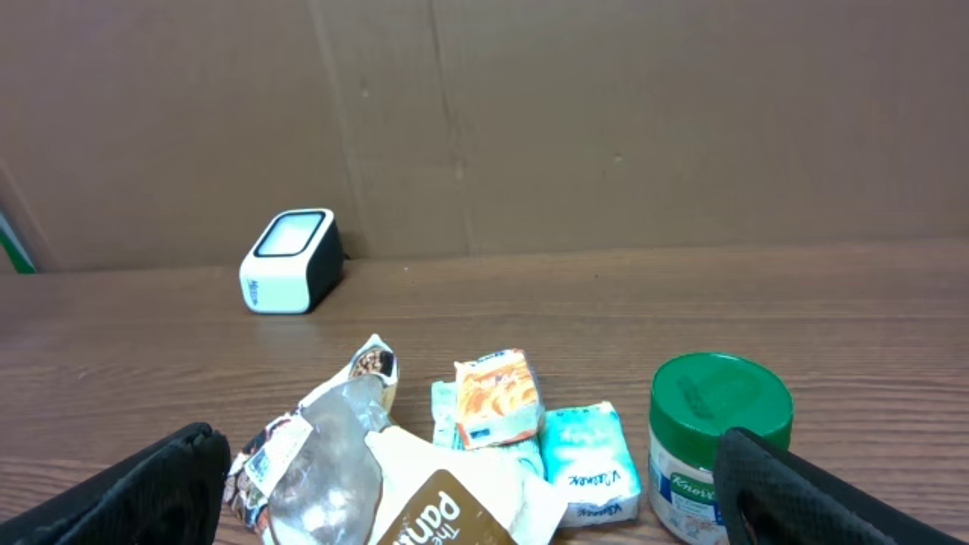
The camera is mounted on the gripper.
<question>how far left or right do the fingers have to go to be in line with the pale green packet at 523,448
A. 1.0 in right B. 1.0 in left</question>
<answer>A.</answer>
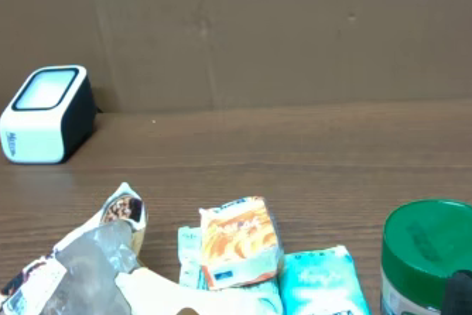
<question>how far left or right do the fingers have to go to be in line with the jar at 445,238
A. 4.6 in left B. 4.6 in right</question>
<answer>B.</answer>
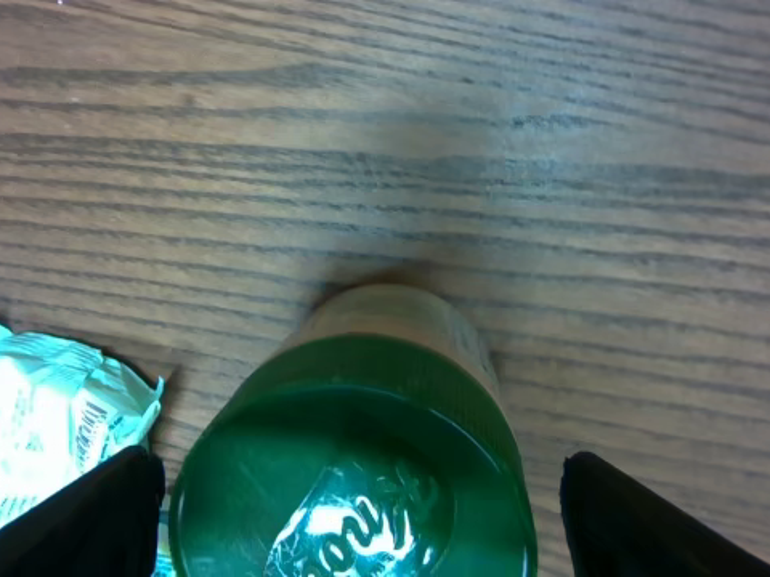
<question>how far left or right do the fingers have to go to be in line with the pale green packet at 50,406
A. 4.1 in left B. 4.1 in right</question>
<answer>A.</answer>
